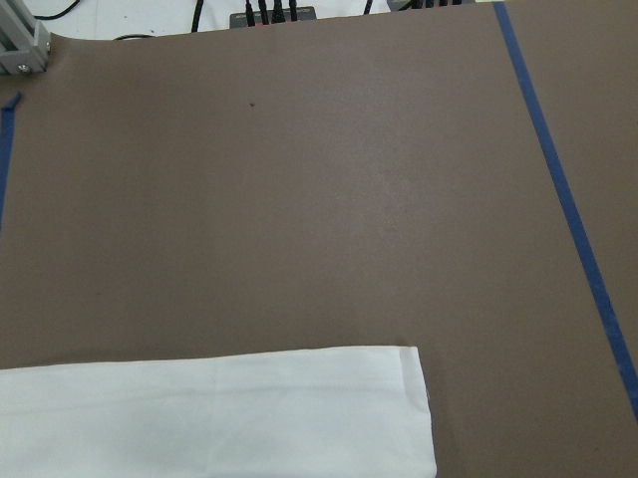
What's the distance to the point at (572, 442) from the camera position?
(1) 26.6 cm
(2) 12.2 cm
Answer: (1)
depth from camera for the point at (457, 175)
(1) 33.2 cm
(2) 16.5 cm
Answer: (1)
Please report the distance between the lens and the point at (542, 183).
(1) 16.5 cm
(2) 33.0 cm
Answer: (2)
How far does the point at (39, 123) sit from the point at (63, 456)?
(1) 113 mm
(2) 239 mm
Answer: (2)
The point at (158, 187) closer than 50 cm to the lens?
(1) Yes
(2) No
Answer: (1)
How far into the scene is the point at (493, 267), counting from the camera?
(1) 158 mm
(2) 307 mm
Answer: (2)
